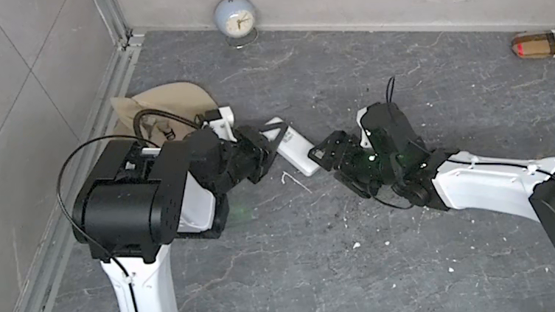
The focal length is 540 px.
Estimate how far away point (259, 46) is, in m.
1.203
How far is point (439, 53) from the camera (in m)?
1.194
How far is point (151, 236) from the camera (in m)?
0.545
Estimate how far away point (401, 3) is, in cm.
120.8
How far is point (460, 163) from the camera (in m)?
0.686
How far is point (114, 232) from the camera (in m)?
0.542
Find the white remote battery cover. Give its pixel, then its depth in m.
(284, 174), 0.994 m
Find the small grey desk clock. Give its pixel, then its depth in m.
(234, 17), 1.159 m
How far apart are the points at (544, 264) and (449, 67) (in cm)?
44.3
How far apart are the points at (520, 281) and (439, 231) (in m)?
0.149
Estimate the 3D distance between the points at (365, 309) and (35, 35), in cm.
74.1
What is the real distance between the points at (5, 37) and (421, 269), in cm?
77.4
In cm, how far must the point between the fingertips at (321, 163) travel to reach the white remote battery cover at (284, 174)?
9.6
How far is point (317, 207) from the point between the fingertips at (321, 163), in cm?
8.3
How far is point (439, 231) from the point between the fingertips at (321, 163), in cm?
23.5
